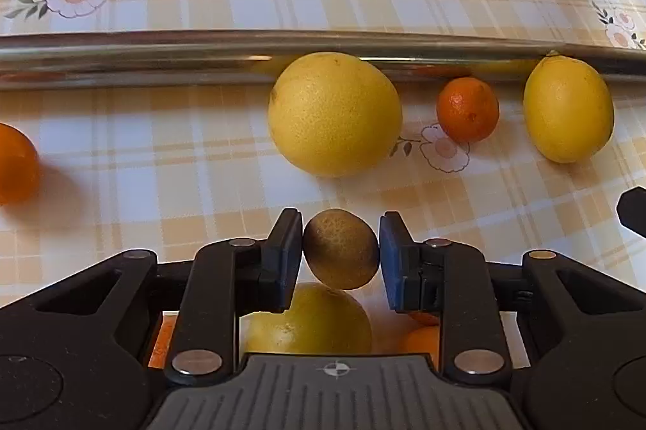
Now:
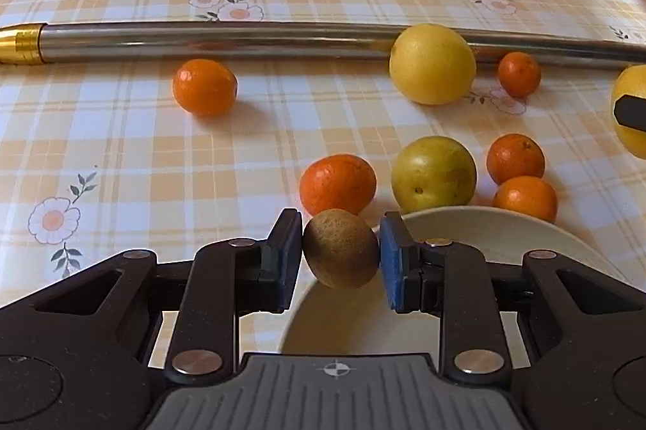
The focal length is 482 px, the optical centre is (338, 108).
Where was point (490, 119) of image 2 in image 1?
[414, 185]
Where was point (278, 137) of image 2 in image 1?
[99, 236]
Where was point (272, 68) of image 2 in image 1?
[103, 101]
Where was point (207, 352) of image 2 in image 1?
on the gripper
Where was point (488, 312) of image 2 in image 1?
on the gripper
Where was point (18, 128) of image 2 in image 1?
out of view
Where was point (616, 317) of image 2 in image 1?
on the gripper
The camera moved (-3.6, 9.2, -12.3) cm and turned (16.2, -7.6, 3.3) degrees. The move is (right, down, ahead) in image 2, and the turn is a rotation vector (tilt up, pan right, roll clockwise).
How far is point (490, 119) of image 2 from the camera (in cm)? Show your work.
In image 1: (414, 185)
Lens distortion: small
Corrected for the turn = (414, 185) rotated by (-16.2, 7.6, -3.3) degrees = (501, 334)
Disparity in y = 334 - 119 = 215 px
Pixels from centre = 334 - 108 = 226 px
Depth = (focal length · move down - pixels from centre · move ahead) / disparity = (482 · 9.2 - 226 · (-12.3)) / 215 = (4434.4 - (-2779.8)) / 215 = 7214.2 / 215 = 33.6 cm
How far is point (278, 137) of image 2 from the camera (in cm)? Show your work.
In image 1: (99, 236)
Lens distortion: too large to triangulate
Estimated depth ≈ 29.4 cm
